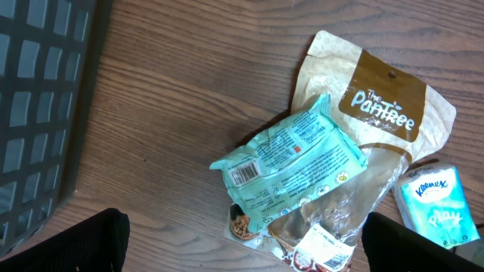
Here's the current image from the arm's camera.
Prompt: I want to add a text label beside the brown PanTree pouch on its side facing the gripper. Should it go to the right or left of the brown PanTree pouch?
1. right
2. left
Response: 2. left

Prompt: Copying the photo's arrangement of the brown PanTree pouch and the teal packet at (x=301, y=157) onto a shelf, which side would the teal packet at (x=301, y=157) occupy, right or left?
1. left
2. right
Response: 1. left

Prompt: If the photo is cropped starting at the upper edge, would the brown PanTree pouch be removed before the teal packet at (x=301, y=157)?
1. yes
2. no
Response: 1. yes

Prompt: If you swept your eyes up from the bottom edge of the picture, which of the teal packet at (x=301, y=157) or the brown PanTree pouch would you come to first?
1. the brown PanTree pouch
2. the teal packet
Response: 2. the teal packet

